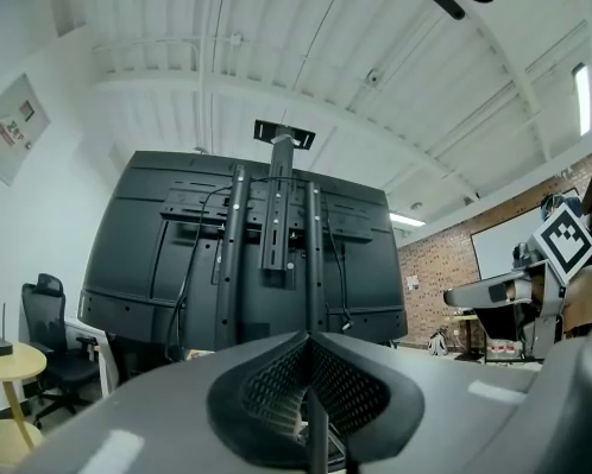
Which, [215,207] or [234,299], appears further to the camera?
[215,207]

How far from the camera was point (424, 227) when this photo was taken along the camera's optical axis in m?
3.472

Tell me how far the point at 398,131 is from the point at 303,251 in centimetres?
208.6

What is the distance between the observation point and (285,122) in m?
1.767

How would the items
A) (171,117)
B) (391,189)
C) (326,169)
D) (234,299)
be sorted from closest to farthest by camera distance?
(234,299) → (171,117) → (326,169) → (391,189)

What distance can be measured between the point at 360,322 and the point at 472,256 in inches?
138.83

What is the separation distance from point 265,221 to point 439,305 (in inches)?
153.70

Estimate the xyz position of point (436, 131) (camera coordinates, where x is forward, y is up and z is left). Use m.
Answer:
(1.613, 1.284, -1.642)

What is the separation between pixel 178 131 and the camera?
177.0 centimetres

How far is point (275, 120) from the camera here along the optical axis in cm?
174.1

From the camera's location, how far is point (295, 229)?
1.711 ft

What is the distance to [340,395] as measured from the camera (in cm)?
7.2

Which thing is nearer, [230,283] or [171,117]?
[230,283]

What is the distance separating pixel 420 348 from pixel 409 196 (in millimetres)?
3042

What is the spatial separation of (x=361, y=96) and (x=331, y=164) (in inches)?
39.07

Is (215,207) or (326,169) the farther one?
(326,169)

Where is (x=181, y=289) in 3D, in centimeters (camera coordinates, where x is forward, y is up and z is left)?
(44.6, -14.3, 32.1)

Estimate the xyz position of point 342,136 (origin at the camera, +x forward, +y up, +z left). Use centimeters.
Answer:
(189.5, 117.6, -53.0)

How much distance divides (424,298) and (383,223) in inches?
139.45

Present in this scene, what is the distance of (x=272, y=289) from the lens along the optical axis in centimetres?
49.1

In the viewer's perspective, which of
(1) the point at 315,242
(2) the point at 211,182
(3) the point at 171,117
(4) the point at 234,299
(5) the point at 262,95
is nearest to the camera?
(4) the point at 234,299

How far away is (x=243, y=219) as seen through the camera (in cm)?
45.3

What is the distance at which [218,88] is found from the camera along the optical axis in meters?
1.229
